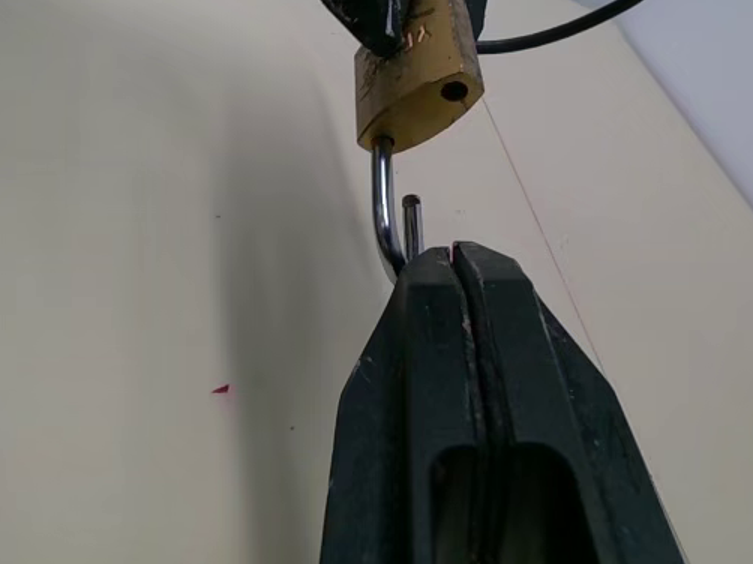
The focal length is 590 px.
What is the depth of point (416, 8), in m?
0.12
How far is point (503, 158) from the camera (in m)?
0.42
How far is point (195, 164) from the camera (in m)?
0.26
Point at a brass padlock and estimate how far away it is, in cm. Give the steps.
Position in the image: (419, 74)
Edges: (357, 129), (470, 30)
Apparent span = √((470 - 357)² + (129 - 30)²) = 150 px
Actual span ≈ 3.1 cm
Distance = focal length · actual span / apparent span = 590 · 3.1 / 150 = 12.2 cm
